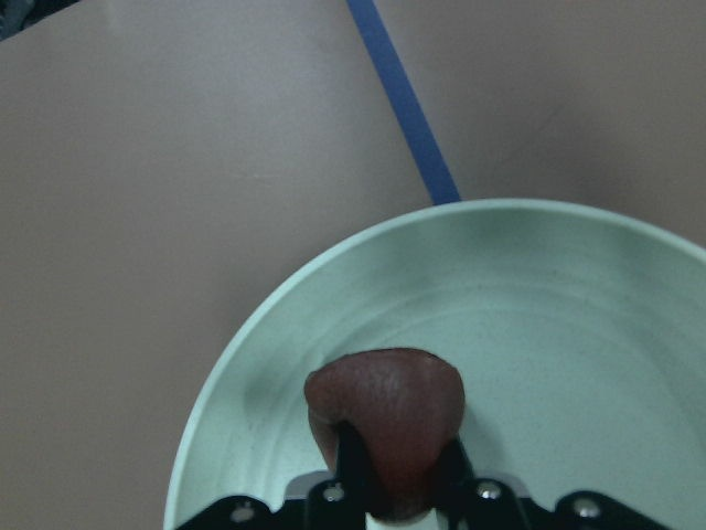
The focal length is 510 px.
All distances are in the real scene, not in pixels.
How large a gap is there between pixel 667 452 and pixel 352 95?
0.163 metres

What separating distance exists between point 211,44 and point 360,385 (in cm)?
16.2

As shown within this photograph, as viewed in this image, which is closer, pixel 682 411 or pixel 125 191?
pixel 682 411

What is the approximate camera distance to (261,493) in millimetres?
167

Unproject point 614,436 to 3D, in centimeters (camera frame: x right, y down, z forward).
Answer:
(8.0, 5.3, 15.8)

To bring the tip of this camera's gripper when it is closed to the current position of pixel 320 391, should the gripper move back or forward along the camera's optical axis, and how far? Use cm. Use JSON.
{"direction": "back", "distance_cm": 2.3}

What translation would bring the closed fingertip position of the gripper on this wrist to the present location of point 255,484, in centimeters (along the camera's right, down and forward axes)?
(-4.5, 1.4, 0.7)

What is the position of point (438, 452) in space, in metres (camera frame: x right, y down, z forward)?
(0.021, 0.048, 0.131)

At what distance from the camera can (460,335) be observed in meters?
0.171

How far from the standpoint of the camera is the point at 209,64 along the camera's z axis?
21.4 centimetres

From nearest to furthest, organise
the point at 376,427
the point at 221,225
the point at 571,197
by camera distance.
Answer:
the point at 376,427 → the point at 571,197 → the point at 221,225

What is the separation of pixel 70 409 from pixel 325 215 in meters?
0.122

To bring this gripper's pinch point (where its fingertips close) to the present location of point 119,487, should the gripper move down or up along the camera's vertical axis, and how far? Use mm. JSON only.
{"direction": "down", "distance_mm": 23}

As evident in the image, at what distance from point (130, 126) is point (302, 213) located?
87 millimetres

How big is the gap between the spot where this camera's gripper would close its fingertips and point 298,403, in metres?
0.037

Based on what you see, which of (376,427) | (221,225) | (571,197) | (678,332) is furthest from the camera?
(221,225)

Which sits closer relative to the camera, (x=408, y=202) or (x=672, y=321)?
(x=672, y=321)

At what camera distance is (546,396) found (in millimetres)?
163

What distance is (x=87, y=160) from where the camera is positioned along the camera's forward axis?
21.5 cm

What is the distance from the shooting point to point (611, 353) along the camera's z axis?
0.161m

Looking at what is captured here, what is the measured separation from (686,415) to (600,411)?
24mm

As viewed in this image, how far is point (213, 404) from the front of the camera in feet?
0.521

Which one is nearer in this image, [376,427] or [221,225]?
[376,427]

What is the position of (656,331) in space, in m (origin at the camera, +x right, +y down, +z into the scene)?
(0.092, 0.021, 0.157)

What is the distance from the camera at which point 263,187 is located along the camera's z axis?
199 millimetres

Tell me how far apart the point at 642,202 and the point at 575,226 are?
0.040 m

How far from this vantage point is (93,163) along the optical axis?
0.214m
